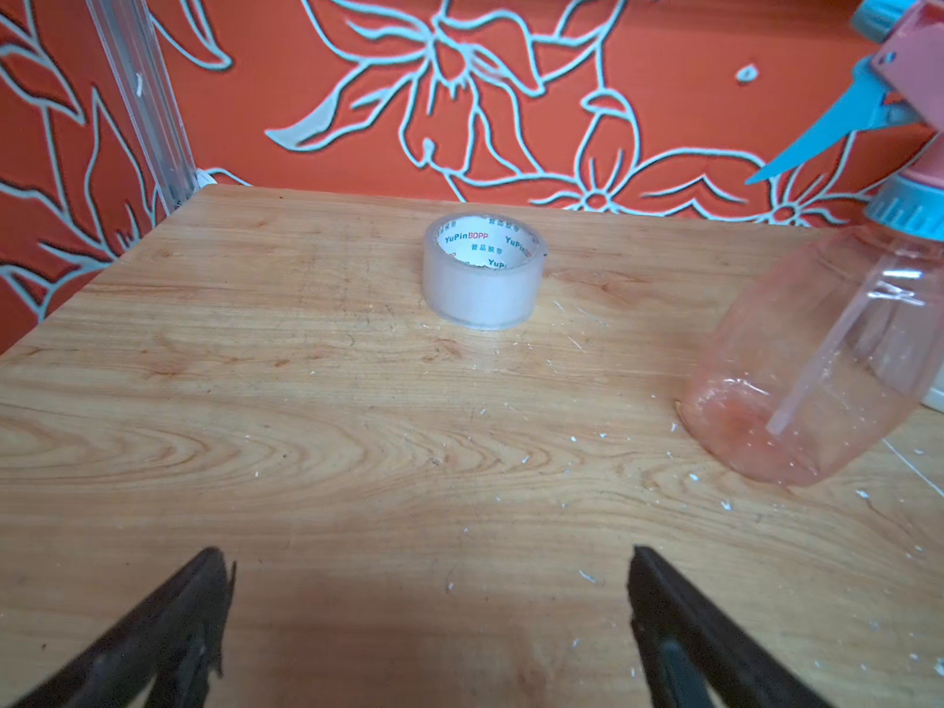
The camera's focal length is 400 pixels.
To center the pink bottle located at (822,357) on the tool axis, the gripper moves 17.4 cm to the right and 0.3 cm up.
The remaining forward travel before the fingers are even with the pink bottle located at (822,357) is 9.1 cm.
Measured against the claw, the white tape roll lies right.
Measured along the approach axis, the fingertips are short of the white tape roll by 27.7 cm.
